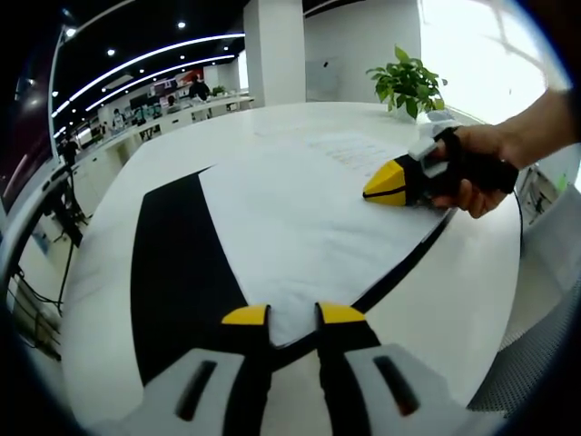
So how far away from us is the potted plant located at x=409, y=82 in this picture? [inches]
Answer: 22.4 inches
The spot at pixel x=226, y=131 from the potted plant located at x=409, y=82, distance? [inches]
Answer: 31.7 inches
What's the range from the camera to the spot at pixel x=314, y=96? [inches]
Answer: 124.4 inches
depth check: the spot at pixel x=225, y=106 vs the spot at pixel x=273, y=268, which is farther
Answer: The spot at pixel x=225, y=106
Give the depth of the spot at pixel x=371, y=108 relative to the camera. [inches]
Answer: 37.1 inches
The spot at pixel x=291, y=55 is how far from the camera? [inches]
Answer: 83.5 inches
Does the spot at pixel x=226, y=131 lie beyond 50 inches of the camera? Write 1 for yes and 0 for no.
Answer: 0
Find the depth of the spot at pixel x=198, y=229. [inches]
Answer: 7.5 inches
